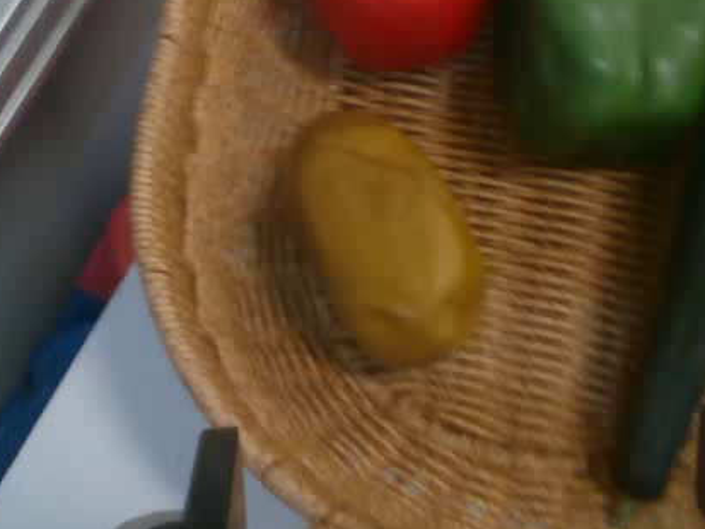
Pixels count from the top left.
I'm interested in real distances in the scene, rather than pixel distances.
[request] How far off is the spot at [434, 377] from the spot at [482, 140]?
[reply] 9.1 cm
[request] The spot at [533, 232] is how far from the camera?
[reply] 37.5 cm
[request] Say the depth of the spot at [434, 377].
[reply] 36.4 cm
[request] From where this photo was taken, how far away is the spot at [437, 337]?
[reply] 32.4 cm
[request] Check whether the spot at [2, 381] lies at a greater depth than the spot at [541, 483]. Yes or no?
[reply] yes
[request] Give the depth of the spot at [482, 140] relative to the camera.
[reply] 38.8 cm
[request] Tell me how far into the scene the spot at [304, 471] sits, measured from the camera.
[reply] 32.4 cm
